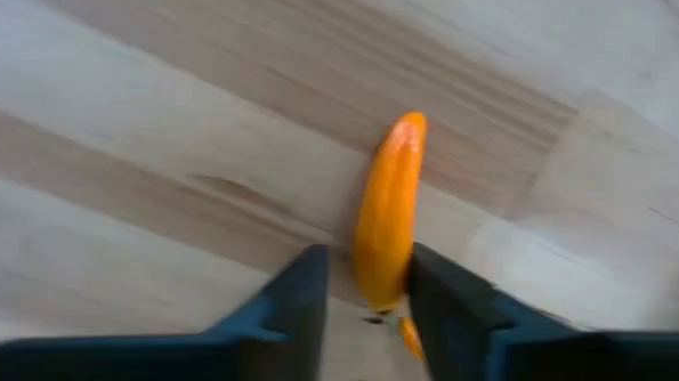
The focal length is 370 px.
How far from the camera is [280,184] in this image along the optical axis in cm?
9.9

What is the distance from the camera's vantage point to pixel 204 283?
105mm

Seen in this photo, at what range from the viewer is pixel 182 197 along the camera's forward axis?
0.317 ft

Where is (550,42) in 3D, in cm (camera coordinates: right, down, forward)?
(5.5, -3.8, 9.6)

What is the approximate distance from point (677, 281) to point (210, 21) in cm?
16.7

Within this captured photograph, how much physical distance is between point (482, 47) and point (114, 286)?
117 millimetres

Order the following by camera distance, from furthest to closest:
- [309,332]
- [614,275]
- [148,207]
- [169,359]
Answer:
[614,275] > [148,207] > [309,332] > [169,359]

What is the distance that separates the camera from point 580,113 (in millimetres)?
103

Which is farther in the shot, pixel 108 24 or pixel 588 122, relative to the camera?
pixel 588 122

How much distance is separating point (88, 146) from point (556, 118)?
0.401ft

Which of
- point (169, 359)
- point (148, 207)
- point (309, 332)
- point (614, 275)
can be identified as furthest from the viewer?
point (614, 275)

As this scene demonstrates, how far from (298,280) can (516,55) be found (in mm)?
78

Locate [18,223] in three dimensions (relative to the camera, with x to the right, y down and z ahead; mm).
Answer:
(-82, 8, 93)

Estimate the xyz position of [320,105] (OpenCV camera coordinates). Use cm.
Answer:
(-0.5, -2.1, 9.4)

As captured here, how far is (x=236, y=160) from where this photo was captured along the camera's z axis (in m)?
0.095

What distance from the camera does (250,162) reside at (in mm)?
96

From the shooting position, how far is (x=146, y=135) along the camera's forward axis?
91mm

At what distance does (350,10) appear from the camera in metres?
0.088

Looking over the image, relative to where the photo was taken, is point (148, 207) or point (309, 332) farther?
point (148, 207)

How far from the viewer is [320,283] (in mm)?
84

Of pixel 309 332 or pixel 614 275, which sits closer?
pixel 309 332

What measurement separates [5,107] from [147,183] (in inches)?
1.36

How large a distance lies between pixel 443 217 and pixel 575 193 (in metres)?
0.041
